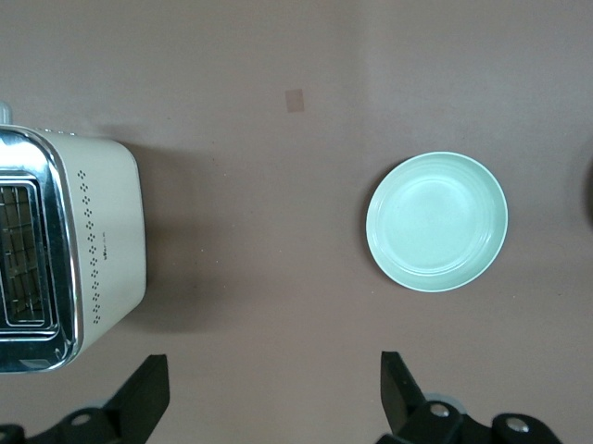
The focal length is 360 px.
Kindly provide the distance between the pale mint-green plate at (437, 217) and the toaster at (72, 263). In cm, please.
45.5 centimetres or so.
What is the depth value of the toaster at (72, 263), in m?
It's about 0.349 metres away.
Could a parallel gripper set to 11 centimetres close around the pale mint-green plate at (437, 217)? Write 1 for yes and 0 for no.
0
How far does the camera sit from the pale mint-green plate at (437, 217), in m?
Close to 0.515 metres.
